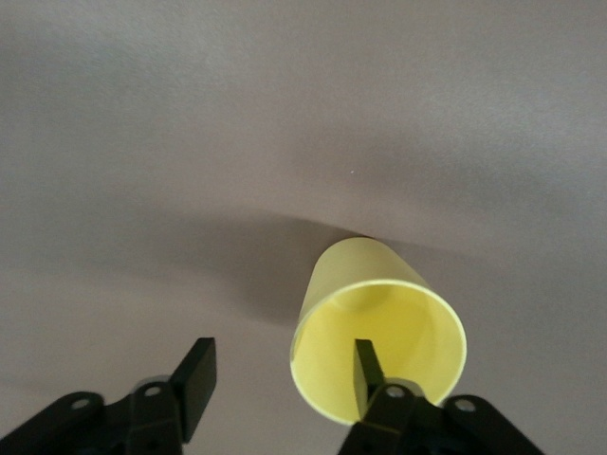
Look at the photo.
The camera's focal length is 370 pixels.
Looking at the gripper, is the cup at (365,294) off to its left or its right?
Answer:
Hmm, right.
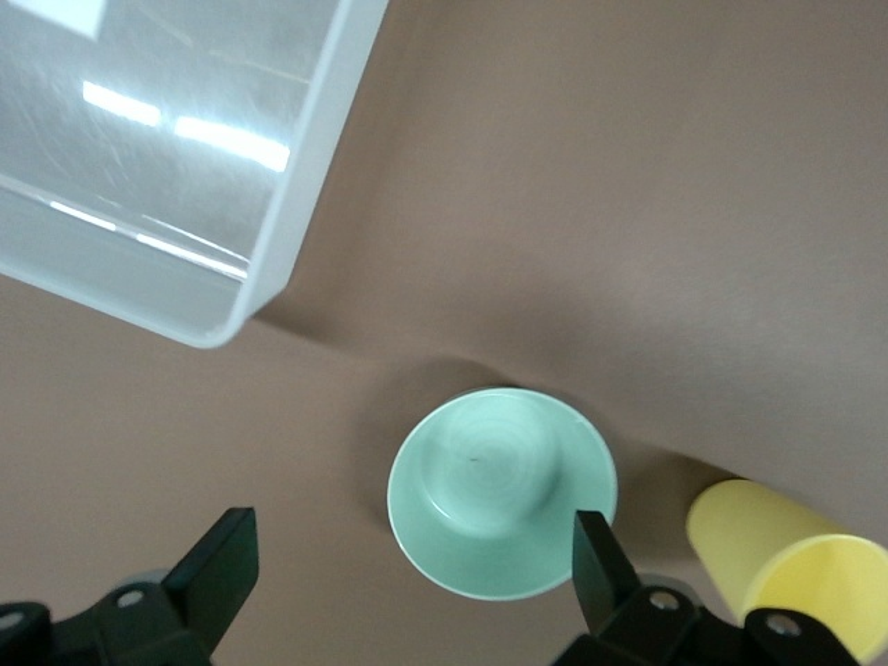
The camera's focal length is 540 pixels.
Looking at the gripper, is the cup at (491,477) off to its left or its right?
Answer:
Hmm, right.
